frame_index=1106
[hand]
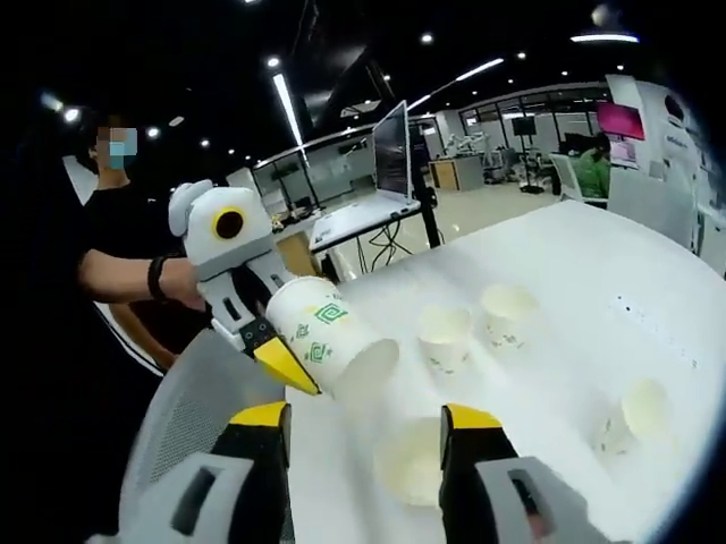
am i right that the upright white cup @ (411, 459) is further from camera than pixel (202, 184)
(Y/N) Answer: Y
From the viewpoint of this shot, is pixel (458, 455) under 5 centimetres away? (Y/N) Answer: N
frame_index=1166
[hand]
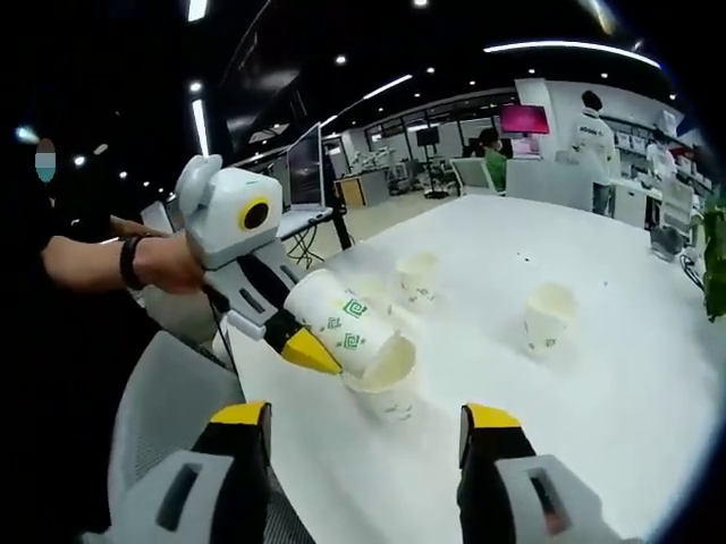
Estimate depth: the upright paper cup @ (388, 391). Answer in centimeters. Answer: 19.0 centimetres
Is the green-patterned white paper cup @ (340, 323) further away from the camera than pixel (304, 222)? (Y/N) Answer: N
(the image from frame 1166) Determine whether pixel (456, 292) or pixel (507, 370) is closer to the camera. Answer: Pixel (507, 370)
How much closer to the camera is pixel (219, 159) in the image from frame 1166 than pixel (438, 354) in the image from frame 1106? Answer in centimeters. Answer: 11.5 centimetres
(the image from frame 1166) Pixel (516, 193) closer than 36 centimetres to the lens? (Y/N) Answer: N
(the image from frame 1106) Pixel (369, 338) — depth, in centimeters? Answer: 13.2 centimetres
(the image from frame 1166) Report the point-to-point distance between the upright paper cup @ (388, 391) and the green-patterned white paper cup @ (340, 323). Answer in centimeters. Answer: 7.3 centimetres
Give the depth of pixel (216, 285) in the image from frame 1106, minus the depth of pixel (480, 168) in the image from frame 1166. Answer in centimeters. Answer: -133.6 centimetres
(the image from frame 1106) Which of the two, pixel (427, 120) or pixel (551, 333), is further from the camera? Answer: Pixel (427, 120)
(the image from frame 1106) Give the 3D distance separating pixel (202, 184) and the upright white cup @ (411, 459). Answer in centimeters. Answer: 34.5 centimetres
